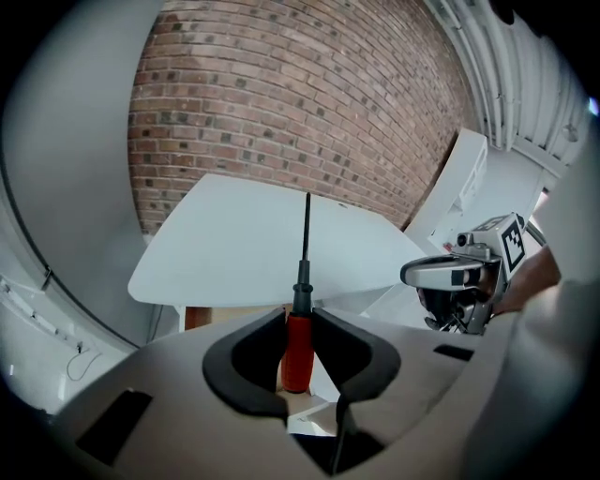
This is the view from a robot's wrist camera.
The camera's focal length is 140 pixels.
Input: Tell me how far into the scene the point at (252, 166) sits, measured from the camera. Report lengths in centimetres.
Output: Approx. 56.5 centimetres.
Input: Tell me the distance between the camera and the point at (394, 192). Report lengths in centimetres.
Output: Approx. 100.5 centimetres.
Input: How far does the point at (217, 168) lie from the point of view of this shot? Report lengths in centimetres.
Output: Approx. 55.6 centimetres.
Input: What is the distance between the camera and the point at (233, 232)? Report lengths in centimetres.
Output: Approx. 27.3 centimetres.
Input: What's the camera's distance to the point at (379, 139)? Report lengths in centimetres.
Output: Approx. 65.3 centimetres.
